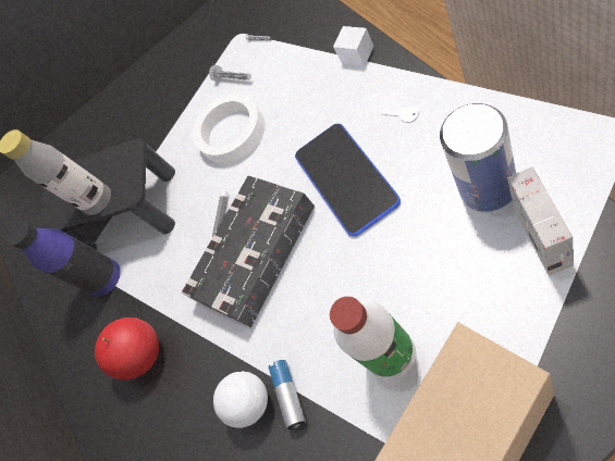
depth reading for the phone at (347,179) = 741 mm
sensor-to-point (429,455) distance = 491 mm
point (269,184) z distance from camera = 749 mm
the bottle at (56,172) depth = 705 mm
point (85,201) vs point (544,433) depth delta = 201 mm
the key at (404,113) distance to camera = 756 mm
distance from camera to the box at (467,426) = 488 mm
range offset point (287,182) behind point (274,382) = 129 mm
